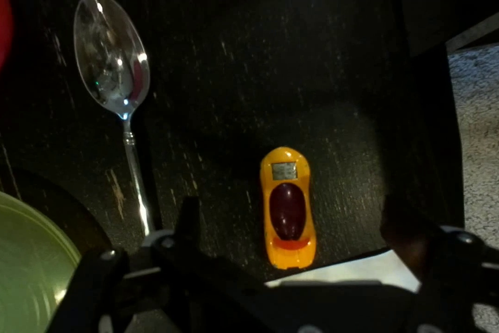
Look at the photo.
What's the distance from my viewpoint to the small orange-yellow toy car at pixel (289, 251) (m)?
Approx. 0.200 m
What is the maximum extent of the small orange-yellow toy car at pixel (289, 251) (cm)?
Approx. 7.3 cm
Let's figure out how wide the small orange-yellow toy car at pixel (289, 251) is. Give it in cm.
Approx. 2.9 cm
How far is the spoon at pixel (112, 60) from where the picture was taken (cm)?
Approx. 20.5 cm
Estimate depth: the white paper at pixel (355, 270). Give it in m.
Approx. 0.217 m
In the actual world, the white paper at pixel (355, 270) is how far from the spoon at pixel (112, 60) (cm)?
Approx. 20.0 cm
